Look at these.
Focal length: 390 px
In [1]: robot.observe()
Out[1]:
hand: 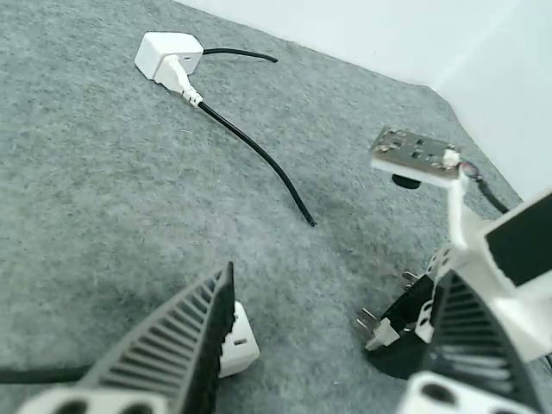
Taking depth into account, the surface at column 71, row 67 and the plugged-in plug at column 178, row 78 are 7.2cm apart.
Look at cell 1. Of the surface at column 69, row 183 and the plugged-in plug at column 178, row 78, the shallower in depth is the surface at column 69, row 183.
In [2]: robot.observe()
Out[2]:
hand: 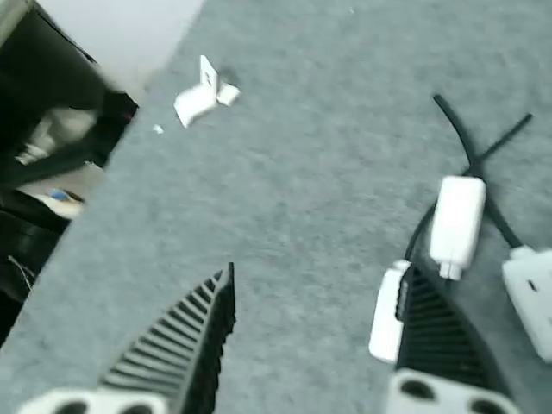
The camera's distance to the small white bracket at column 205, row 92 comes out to 38.4cm.
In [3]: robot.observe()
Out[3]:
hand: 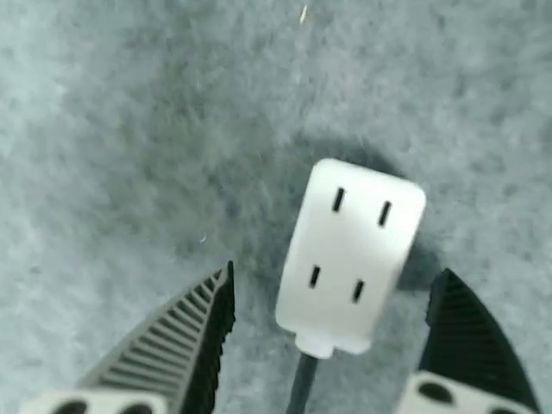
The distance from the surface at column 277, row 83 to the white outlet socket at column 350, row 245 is 5.6cm.
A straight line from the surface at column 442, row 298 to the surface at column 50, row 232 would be 13.6cm long.
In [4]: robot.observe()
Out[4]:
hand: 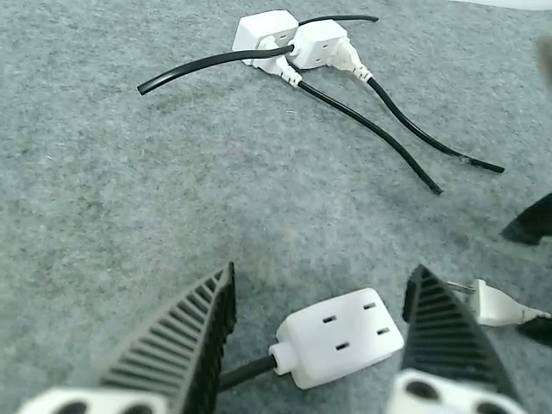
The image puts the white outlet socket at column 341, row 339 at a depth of 16.4cm.
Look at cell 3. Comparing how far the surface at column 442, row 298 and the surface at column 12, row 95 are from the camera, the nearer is the surface at column 442, row 298.
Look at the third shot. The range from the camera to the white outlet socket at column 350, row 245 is 10.1cm.
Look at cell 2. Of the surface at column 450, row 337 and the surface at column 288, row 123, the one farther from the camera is the surface at column 288, row 123.
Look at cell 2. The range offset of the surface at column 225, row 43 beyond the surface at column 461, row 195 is 19.6cm.
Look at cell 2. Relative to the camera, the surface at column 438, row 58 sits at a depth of 29.3cm.
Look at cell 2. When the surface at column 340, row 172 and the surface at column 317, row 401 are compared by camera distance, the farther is the surface at column 340, row 172.
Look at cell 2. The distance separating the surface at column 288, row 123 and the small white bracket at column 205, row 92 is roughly 10.5cm.
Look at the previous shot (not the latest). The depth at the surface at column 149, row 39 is 12.6cm.
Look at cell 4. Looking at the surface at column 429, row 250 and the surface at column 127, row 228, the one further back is the surface at column 429, row 250.
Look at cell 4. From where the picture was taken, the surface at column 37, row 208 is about 18.5cm away.
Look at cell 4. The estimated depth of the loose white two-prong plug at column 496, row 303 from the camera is 21.0cm.
